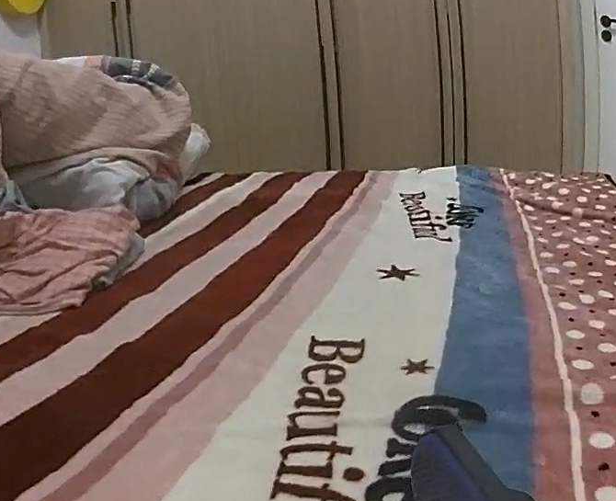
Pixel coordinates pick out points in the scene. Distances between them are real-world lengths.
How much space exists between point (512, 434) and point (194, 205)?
2.709 ft

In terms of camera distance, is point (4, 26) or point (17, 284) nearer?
point (17, 284)

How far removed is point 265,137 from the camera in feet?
6.881

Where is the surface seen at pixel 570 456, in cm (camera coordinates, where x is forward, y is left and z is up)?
(32.9, -18.0, -13.0)

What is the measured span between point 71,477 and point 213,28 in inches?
77.34

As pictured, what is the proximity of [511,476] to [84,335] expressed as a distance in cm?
42.0

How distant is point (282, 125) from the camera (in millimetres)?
2070

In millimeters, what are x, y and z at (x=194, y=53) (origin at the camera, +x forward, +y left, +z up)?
(2057, 411, 758)

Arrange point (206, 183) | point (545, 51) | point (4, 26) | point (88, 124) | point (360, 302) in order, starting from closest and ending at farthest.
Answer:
point (360, 302), point (88, 124), point (206, 183), point (545, 51), point (4, 26)

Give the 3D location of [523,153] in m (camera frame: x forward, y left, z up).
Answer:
(1.909, -0.784, 0.337)

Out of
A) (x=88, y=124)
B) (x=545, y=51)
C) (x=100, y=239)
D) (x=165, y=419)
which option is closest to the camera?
(x=165, y=419)

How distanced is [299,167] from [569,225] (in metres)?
1.370

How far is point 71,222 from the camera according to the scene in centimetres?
70.7

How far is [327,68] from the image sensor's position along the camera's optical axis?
6.456ft

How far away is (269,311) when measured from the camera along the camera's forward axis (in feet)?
1.917

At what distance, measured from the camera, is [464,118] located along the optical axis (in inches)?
75.65

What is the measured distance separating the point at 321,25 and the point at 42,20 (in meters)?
1.236

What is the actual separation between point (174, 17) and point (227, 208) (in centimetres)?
133.7

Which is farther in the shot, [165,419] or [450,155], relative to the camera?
[450,155]

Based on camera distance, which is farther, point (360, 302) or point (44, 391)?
point (360, 302)

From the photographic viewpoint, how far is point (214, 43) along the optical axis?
6.652ft

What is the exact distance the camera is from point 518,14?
1.765 metres

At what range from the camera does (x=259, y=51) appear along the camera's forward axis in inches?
78.79
